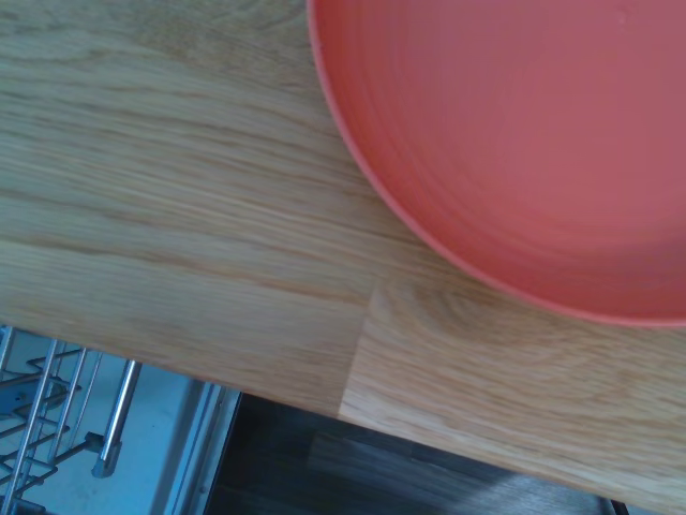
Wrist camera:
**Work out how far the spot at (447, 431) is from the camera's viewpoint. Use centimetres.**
22.7 cm

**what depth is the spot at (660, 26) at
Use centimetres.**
22.0 cm

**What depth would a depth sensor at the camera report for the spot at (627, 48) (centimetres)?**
22.0 cm

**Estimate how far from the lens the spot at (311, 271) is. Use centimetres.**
22.9 cm

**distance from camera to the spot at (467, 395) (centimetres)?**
22.7 cm

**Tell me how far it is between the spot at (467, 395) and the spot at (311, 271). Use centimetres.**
7.0 cm

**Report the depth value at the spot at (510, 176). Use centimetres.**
21.8 cm

